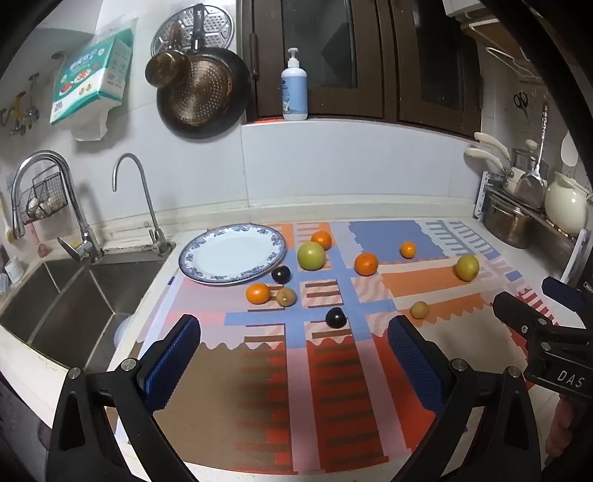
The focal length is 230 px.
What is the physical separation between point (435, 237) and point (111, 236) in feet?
2.994

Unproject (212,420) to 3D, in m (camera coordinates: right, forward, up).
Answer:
(-0.084, 0.178, -0.175)

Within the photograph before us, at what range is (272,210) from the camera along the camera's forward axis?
0.549 metres

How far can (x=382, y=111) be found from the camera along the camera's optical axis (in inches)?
19.57

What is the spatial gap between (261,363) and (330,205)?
0.414 meters

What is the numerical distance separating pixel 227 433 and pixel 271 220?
47.1 cm

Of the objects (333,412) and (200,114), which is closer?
(333,412)

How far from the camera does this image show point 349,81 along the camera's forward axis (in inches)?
17.91

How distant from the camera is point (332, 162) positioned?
0.506 meters

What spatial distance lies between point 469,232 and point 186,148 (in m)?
0.756

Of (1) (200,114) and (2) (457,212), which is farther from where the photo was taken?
(2) (457,212)

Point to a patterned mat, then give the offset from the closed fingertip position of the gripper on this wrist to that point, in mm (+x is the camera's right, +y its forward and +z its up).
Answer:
[333,370], offset (45, 101, -99)

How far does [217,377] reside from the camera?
0.225m

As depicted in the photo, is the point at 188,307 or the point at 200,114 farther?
the point at 200,114

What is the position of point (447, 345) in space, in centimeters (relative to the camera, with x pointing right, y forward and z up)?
(20.5, 23.5, -12.5)

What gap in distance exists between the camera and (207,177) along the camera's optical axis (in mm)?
504

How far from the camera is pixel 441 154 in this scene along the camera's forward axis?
1.615 ft

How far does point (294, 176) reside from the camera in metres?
0.521

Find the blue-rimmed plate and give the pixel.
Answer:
(232, 254)
